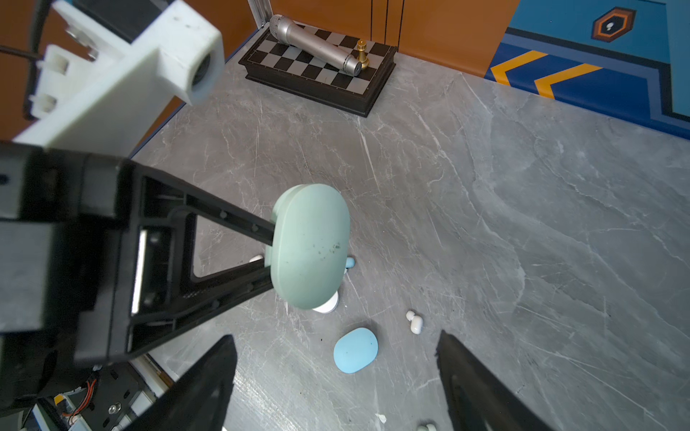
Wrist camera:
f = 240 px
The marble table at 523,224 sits 37 cm from the camera.
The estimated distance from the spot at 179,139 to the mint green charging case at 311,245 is 54 cm.
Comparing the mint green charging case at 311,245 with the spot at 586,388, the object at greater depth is the spot at 586,388.
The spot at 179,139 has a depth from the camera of 52 cm.
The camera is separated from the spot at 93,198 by 7 cm.
